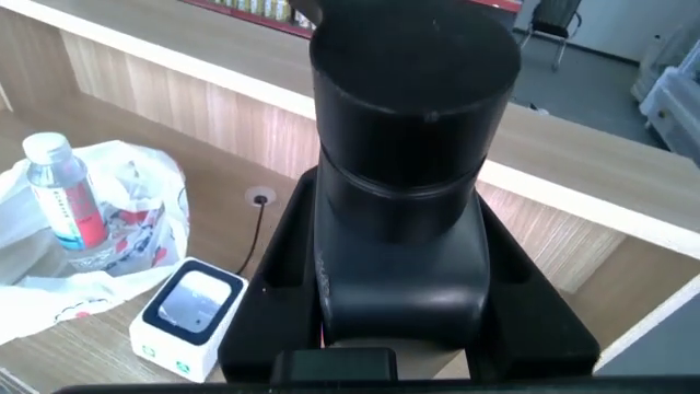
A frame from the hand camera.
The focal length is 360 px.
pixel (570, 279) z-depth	565 millimeters
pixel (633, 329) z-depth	433 millimeters
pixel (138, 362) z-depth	414 millimeters
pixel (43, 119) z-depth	767 millimeters
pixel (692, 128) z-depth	2245 millimeters
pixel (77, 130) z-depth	758 millimeters
